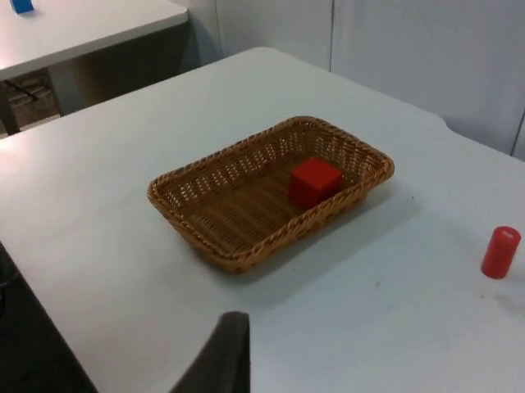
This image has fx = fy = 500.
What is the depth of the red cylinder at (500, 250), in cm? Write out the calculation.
True size ≈ 6.4 cm
Opposite edges: (491, 277), (510, 227)
Apparent size = sqrt((510 - 491)^2 + (277 - 227)^2) = 53 px
Depth = focal length * true size / apparent size = 500 * 6.4 / 53 = 60.4 cm
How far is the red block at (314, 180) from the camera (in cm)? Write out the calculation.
True size ≈ 7.2 cm
Opposite edges: (289, 196), (335, 168)
Apparent size = sqrt((335 - 289)^2 + (196 - 168)^2) = 54 px
Depth = focal length * true size / apparent size = 500 * 7.2 / 54 = 66.7 cm
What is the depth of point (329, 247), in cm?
63.4
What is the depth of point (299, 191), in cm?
65.5
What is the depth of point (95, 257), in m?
0.64
